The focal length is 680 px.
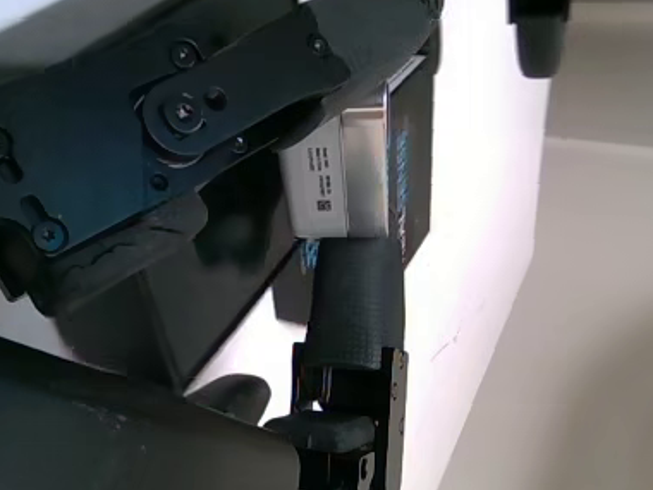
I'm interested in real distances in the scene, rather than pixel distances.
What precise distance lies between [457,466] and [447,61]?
475mm

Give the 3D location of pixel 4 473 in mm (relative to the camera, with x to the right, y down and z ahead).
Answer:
(-29, 21, 57)

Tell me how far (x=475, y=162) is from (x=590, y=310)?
0.422 m

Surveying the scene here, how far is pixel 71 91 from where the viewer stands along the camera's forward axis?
7.9cm

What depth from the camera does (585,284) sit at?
3.136 ft

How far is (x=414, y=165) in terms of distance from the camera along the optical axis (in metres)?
0.311

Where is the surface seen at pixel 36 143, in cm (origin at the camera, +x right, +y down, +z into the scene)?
(-3.4, -1.2, 7.6)

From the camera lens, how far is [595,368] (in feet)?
2.817

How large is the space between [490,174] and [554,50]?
35.1cm

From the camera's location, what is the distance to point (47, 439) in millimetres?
61

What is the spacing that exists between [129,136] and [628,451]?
0.815 m

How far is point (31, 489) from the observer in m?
0.059

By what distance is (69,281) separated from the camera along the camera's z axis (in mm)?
78

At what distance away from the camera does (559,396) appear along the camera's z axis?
82.9 centimetres

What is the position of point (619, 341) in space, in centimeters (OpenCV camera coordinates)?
(36.5, 12.2, 88.7)

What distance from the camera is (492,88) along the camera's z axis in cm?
60.7
